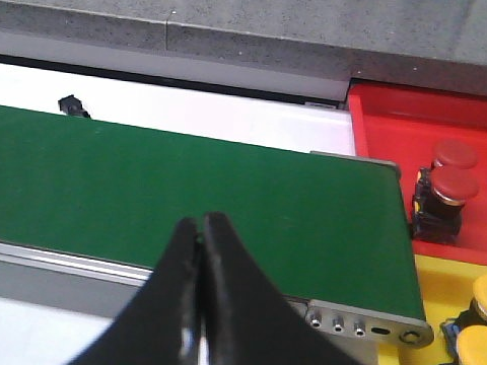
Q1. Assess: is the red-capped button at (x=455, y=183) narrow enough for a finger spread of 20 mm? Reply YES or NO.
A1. NO

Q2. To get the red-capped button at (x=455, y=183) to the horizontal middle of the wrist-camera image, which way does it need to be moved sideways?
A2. left

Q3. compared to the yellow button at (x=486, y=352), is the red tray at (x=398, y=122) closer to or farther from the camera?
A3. farther

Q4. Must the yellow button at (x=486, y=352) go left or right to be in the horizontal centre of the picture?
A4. left

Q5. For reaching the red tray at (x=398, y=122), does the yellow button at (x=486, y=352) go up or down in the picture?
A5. up

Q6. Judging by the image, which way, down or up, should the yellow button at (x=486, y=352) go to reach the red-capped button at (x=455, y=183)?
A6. up

